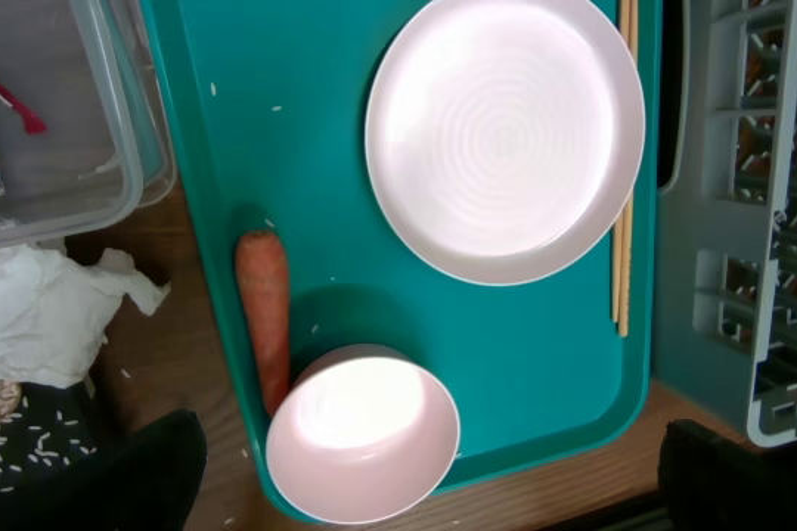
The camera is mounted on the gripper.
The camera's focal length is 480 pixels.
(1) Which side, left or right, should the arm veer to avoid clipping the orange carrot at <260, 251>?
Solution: Right
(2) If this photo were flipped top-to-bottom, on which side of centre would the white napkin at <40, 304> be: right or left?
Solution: Left
